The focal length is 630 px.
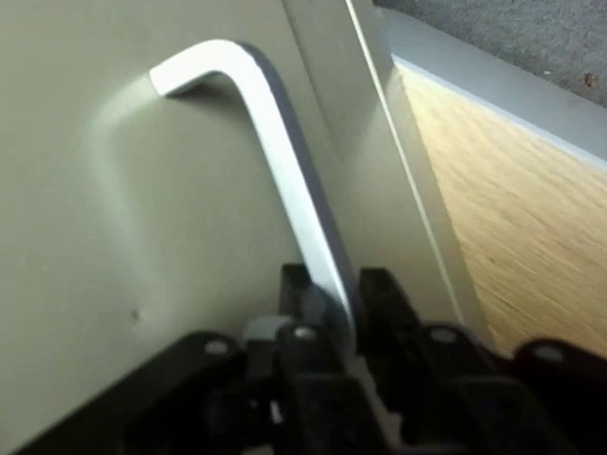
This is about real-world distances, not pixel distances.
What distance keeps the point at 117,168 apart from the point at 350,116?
16.3cm

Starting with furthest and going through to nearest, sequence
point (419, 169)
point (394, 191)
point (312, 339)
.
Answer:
1. point (419, 169)
2. point (394, 191)
3. point (312, 339)

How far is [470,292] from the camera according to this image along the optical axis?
366 mm

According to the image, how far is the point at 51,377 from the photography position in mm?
119

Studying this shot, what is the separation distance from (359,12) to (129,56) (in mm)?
206

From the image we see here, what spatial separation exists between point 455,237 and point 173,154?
0.238 m

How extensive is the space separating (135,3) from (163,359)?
0.364 feet

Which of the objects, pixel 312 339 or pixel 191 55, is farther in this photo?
pixel 191 55

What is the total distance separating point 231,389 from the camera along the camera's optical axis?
0.384ft

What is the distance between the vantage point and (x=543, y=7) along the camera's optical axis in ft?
3.905

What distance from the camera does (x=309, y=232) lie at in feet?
0.512

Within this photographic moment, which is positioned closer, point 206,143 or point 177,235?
point 177,235

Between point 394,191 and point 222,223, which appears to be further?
point 394,191

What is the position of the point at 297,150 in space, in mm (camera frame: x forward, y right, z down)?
(155, -2, -19)

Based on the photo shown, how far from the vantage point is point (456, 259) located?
363mm

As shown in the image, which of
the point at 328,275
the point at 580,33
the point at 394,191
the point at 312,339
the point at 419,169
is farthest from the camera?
the point at 580,33

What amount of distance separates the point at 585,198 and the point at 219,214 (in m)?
0.231

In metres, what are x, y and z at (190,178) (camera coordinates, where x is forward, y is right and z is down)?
(0.173, -0.031, -0.014)

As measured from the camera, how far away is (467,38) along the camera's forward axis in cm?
124.5

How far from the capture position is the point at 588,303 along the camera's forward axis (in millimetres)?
349

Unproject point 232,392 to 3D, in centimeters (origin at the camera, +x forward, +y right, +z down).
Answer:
(11.7, -1.3, 3.1)

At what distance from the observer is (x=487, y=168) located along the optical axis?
36.0 centimetres

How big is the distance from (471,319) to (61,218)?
266 millimetres
